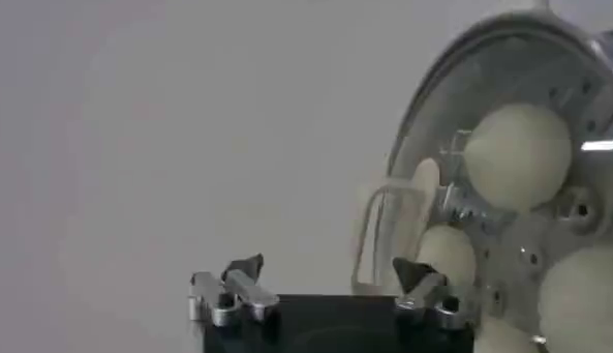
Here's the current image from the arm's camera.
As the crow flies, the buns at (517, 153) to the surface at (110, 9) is 0.580 m.
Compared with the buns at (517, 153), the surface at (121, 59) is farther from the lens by 0.284 m.
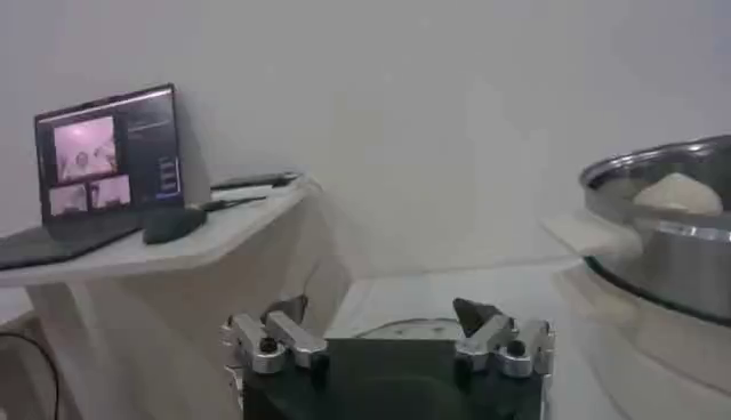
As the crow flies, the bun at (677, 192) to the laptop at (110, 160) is 0.937 m.
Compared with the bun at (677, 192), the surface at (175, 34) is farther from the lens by 0.373 m.
